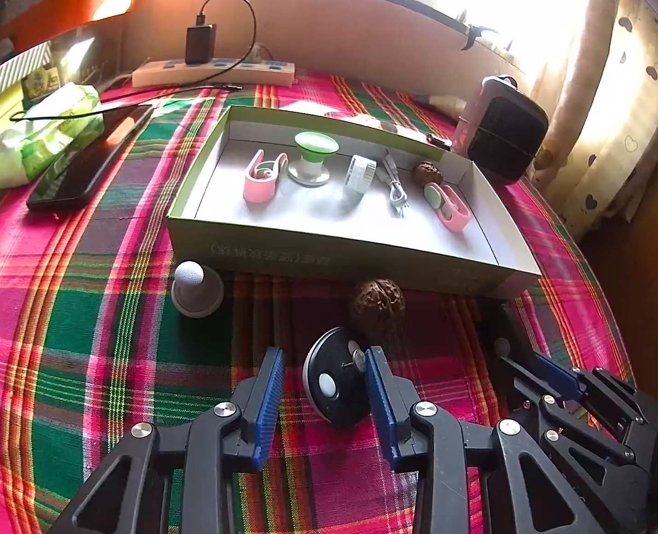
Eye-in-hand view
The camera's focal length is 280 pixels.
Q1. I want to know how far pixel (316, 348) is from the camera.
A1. 11.2 centimetres

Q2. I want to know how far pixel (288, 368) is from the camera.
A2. 12.4 centimetres

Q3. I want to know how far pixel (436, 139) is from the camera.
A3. 34.5 centimetres

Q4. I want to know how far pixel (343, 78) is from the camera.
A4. 45.7 centimetres

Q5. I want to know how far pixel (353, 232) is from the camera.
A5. 18.8 centimetres

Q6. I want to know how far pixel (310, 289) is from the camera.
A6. 15.2 centimetres

